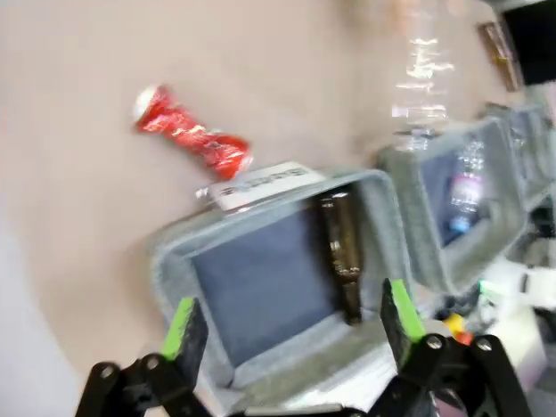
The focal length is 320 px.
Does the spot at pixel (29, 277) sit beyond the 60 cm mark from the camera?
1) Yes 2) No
2

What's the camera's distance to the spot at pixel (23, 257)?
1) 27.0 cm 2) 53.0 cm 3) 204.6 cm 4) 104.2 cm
1

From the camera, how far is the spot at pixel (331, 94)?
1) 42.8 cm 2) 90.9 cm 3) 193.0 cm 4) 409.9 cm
1

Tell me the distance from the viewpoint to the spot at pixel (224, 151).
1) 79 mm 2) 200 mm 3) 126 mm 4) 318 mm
4

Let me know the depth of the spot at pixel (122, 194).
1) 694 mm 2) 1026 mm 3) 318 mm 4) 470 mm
3

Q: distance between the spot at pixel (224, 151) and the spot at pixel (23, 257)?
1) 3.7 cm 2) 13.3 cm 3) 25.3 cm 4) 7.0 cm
3

